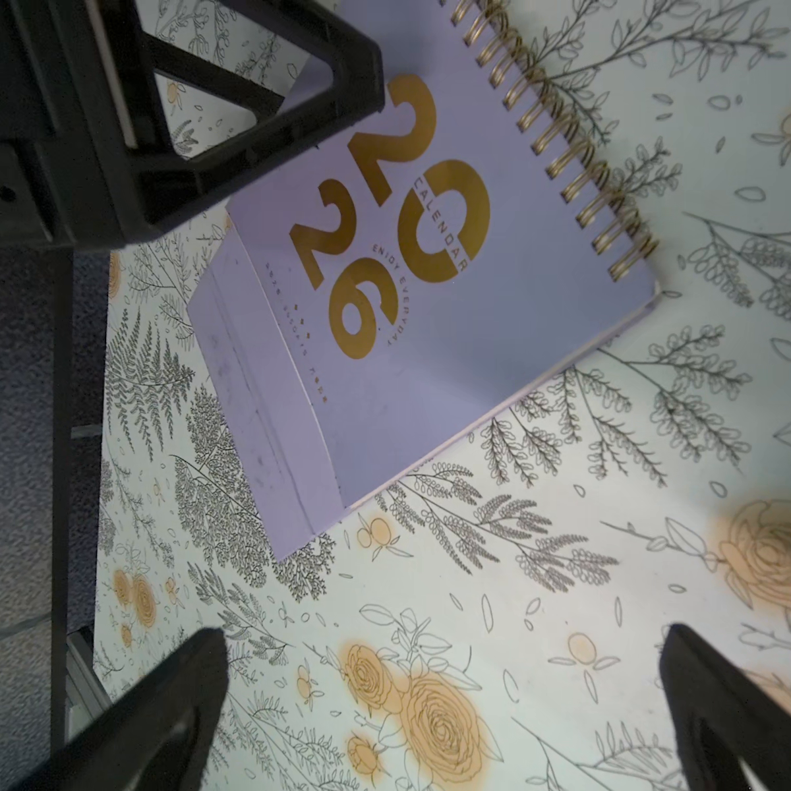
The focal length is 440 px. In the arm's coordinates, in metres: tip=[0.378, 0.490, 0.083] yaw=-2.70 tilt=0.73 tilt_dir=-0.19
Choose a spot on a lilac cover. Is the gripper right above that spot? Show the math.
Lilac cover: at (490, 331)
Spot straight below the gripper: (551, 553)
Error right in the image ≈ -0.022 m
Error up in the image ≈ 0.069 m
Image right, in the arm's axes = (cos(yaw), sin(yaw)) = (cos(-2.70), sin(-2.70)) = (-0.904, -0.427)
Image up, in the arm's axes = (-sin(yaw), cos(yaw)) = (0.427, -0.904)
Move = error right × image right + error up × image up = -0.022 × (-0.904, -0.427) + 0.069 × (0.427, -0.904) = (0.049, -0.053) m
New position = tip + move = (0.378, 0.490) + (0.049, -0.053) = (0.427, 0.437) m
Length of the move = √(0.049² + (-0.053)²) = 0.072 m
Lined up (within 0.02 m)? 0.072 ≥ 0.02, so no
